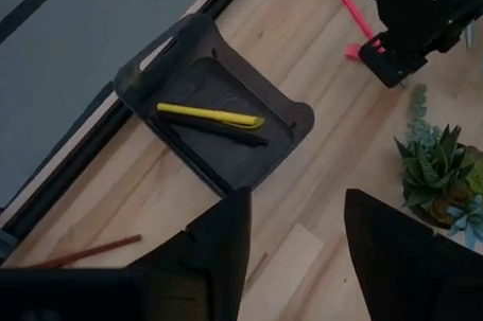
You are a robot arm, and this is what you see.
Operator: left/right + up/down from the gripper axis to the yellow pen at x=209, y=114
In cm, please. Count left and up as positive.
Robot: 9.1, -5.3
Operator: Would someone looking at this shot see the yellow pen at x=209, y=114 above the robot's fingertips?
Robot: yes
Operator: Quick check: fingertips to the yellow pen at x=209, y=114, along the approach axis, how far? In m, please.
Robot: 0.326
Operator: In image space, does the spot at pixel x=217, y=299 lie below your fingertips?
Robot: yes
